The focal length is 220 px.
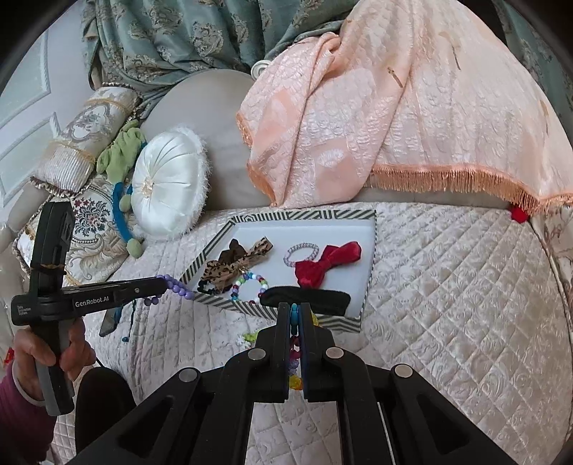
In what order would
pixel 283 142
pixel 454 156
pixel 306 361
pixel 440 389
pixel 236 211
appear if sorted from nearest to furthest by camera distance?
pixel 306 361
pixel 440 389
pixel 454 156
pixel 283 142
pixel 236 211

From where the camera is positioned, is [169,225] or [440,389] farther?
[169,225]

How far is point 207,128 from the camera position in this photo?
571mm

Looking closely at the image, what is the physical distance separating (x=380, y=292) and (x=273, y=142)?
0.397 meters

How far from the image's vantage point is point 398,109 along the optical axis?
0.318 m

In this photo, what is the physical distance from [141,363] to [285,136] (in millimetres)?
547

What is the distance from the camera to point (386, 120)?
1.092 feet

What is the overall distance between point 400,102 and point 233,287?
0.471 metres

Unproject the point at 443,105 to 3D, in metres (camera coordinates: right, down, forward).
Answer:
(0.291, -0.279, 0.266)

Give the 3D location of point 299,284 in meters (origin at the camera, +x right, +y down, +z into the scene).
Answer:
(0.017, 0.047, 0.332)

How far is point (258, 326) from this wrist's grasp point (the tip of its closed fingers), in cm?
19.2

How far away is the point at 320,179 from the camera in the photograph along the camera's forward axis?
1.548ft

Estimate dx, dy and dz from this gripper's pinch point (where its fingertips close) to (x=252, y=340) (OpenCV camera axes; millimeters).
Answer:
(-49, 78, 144)

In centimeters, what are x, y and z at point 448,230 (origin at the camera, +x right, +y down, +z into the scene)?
(29.3, -4.3, 32.5)

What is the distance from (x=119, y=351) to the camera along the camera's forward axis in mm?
323

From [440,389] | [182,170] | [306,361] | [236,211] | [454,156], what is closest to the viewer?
[306,361]

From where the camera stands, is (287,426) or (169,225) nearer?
(287,426)

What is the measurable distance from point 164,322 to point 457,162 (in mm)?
637

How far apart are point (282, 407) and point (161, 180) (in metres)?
0.653

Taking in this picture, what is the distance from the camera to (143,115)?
0.675 metres

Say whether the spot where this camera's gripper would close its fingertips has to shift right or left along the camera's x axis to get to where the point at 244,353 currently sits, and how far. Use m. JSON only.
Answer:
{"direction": "left", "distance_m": 0.018}

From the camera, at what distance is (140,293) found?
0.183m

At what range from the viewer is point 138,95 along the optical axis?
25.75 inches

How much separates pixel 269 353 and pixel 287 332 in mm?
18

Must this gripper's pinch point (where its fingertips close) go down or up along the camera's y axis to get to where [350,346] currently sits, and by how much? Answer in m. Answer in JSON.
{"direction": "down", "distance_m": 0.073}

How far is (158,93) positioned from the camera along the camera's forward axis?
622mm

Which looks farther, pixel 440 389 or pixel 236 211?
pixel 236 211
